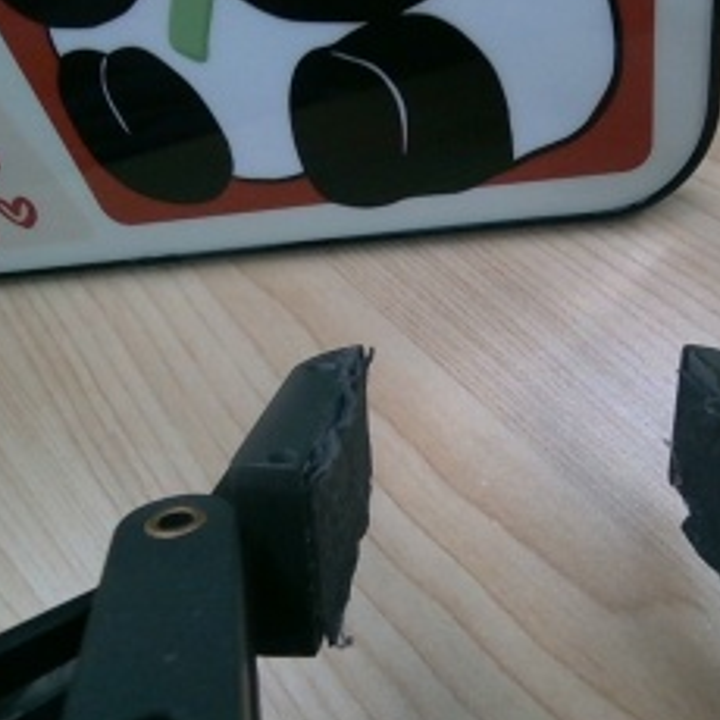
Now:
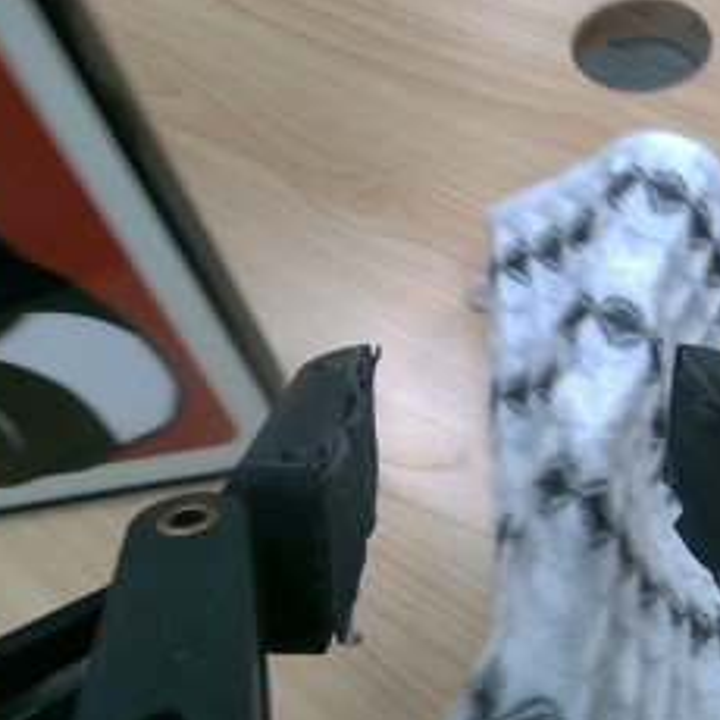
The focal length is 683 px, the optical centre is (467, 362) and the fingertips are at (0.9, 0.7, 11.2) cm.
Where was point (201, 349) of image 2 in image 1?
[669, 19]
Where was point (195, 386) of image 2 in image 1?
[638, 78]
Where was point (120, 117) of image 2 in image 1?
out of view
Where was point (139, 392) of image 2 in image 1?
[572, 82]
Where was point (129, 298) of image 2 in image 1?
out of view
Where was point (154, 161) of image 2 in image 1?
out of view
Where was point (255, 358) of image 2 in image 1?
[717, 48]
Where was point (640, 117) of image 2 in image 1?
out of view
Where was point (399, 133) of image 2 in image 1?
out of view
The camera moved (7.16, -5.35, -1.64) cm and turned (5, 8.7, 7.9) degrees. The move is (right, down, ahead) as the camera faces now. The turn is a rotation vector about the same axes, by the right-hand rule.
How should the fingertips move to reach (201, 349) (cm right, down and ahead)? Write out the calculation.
In image 1: (669, 19)
Lens distortion: small
Without the rotation = (669, 19) rotated by (-5, -8.7, -7.9) degrees = (514, 83)
Parallax in x = 514 - 201 = 313 px
Pixels from centre = 514 - 467 = 47 px
Depth = (focal length * move right - pixels from centre * move ahead) / parallax = (683 * 7.16 - 47 * (-1.64)) / 313 = (4890.28 - (-77.08)) / 313 = 4967.36 / 313 = 15.9 cm
Right of the camera = (x - centre x) * depth / focal length = (201 - 467) * 15.9 / 683 = -6.2 cm
Down from the camera = (y - centre y) * depth / focal length = (349 - 362) * 15.9 / 683 = -0.3 cm
Offset = (right, down, depth) - fingertips = (-6.2, -0.3, 15.9) - (0.9, 0.7, 11.2) = (-7.1, -1.0, 4.7) cm
Would the fingertips close on that exact spot? no
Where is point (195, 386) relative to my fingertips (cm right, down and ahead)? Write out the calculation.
In image 1: (638, 78)
Lens distortion: small
Without the rotation = (638, 78) rotated by (-5, -8.7, -7.9) degrees = (493, 138)
Parallax in x = 493 - 195 = 298 px
Pixels from centre = 493 - 467 = 26 px
Depth = (focal length * move right - pixels from centre * move ahead) / parallax = (683 * 7.16 - 26 * (-1.64)) / 298 = (4890.28 - (-42.64)) / 298 = 4932.92 / 298 = 16.6 cm
Right of the camera = (x - centre x) * depth / focal length = (195 - 467) * 16.6 / 683 = -6.6 cm
Down from the camera = (y - centre y) * depth / focal length = (386 - 362) * 16.6 / 683 = 0.6 cm
Offset = (right, down, depth) - fingertips = (-6.6, 0.6, 16.6) - (0.9, 0.7, 11.2) = (-7.5, -0.1, 5.4) cm
Would the fingertips close on that exact spot? no
